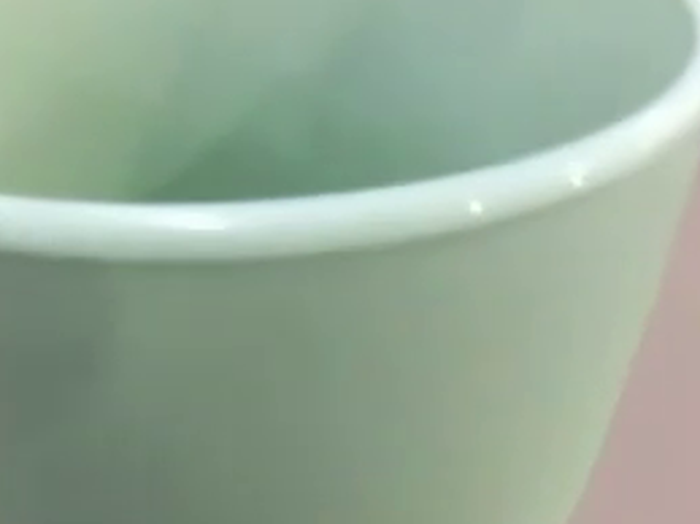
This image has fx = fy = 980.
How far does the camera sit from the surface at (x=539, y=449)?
0.082 m.
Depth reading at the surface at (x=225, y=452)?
0.069 m.
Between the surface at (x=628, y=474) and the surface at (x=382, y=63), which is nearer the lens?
The surface at (x=382, y=63).
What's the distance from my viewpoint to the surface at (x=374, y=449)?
0.072 m.
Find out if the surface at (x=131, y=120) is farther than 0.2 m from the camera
No.
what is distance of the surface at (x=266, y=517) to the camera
0.074 m.
